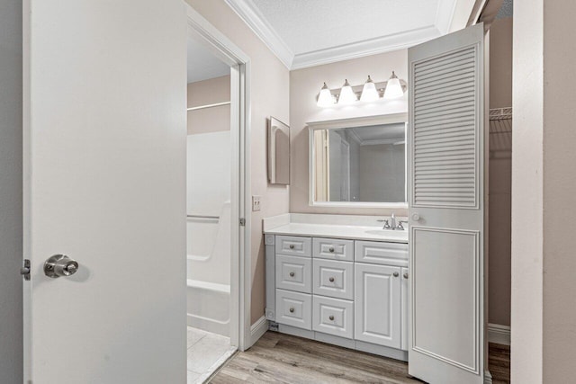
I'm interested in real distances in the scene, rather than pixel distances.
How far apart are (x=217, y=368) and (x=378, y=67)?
268 cm

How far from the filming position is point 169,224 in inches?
48.6

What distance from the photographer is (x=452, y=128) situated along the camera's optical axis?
1.56 m

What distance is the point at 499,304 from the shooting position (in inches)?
81.7

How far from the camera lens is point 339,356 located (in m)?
1.94

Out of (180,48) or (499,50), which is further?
(499,50)

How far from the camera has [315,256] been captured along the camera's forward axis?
2082 millimetres

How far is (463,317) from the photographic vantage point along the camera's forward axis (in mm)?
1519

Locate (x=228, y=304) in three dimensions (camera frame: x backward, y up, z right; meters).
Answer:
(-2.23, -0.92, -0.49)

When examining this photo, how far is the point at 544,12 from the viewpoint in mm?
710

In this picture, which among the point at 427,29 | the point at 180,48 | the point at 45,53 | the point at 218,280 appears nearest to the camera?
the point at 45,53

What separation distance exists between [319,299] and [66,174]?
177cm

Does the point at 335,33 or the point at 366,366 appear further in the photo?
the point at 335,33

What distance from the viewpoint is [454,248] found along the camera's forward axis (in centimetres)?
155

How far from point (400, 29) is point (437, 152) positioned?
1.24 metres

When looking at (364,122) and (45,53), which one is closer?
(45,53)

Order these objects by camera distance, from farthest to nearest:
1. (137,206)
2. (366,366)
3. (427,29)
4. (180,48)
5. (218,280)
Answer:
(218,280) > (427,29) > (366,366) > (180,48) > (137,206)

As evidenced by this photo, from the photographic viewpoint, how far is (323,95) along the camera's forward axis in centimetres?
252

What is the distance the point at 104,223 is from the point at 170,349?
677 mm

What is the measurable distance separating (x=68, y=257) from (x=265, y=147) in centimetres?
165

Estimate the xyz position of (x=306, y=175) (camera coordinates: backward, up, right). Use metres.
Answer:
(-2.72, 0.16, 0.18)

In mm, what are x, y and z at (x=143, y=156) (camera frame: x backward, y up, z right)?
(-1101, 146, -585)

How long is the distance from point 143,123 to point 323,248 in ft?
4.81
